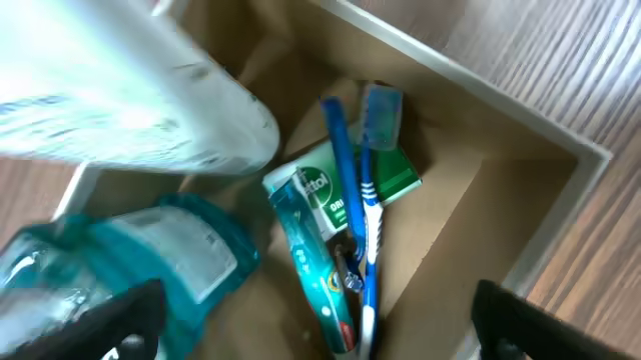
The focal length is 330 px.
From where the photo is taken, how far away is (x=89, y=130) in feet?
0.26

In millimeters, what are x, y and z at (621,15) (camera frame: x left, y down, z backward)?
(-199, -110, -214)

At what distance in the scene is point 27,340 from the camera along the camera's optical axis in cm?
8.4

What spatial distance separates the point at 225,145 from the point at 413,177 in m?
0.12

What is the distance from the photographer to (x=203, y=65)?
87 mm

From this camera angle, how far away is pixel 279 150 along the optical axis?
233mm

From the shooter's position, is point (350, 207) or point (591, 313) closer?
point (350, 207)

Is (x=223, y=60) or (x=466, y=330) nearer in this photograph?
(x=466, y=330)

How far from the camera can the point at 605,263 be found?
225 mm

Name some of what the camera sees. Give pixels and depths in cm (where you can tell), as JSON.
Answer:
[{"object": "blue toothbrush", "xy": [372, 222], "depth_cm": 19.7}, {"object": "clear bottle", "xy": [190, 110]}, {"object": "blurred white bottle", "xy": [130, 99], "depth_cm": 7.2}, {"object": "small green packet", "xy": [396, 177], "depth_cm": 20.1}, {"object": "teal tube", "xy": [312, 265], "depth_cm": 19.7}]

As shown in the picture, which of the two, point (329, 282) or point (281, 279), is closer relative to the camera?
point (329, 282)

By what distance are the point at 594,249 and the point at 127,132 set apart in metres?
0.29

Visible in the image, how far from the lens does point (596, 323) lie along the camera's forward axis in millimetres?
229

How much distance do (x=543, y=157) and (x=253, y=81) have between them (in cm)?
18.2

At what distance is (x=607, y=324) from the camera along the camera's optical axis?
228 millimetres

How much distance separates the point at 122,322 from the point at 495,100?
143 millimetres

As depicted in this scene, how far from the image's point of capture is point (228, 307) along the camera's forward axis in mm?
245

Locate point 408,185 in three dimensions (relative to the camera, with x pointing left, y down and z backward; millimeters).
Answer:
(-54, 3, -202)
